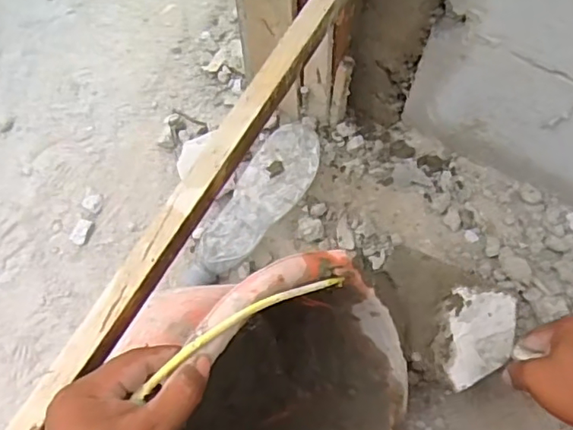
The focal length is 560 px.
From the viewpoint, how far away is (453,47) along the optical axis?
1.924ft

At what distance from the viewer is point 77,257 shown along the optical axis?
71.2cm

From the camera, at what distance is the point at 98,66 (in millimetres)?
812

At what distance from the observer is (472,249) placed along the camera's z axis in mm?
701

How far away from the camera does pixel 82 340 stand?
1.156 feet

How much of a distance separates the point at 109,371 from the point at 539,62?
471mm

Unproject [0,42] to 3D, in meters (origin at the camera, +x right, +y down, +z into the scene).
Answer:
(-0.423, -0.254, 0.830)

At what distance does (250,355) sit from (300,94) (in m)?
0.326

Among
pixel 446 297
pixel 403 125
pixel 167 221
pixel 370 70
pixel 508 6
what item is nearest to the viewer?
pixel 167 221

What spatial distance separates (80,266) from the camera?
2.335 feet

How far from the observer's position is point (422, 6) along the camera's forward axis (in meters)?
0.557

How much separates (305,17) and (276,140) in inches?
11.63

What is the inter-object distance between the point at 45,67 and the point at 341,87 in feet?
1.444

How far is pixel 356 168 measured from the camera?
74.2 cm

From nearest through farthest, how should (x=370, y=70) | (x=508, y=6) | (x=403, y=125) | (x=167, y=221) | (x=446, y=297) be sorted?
(x=167, y=221) < (x=508, y=6) < (x=446, y=297) < (x=370, y=70) < (x=403, y=125)

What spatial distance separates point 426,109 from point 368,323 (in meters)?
0.305

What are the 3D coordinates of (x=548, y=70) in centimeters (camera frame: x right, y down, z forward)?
(25.2, -13.9, 54.1)

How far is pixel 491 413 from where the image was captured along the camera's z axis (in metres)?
0.630

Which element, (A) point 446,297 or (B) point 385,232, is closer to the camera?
(A) point 446,297

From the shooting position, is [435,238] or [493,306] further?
[435,238]

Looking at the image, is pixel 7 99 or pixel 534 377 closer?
pixel 534 377

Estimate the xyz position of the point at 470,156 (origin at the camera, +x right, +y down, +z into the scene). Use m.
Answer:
(0.239, -0.077, 0.732)
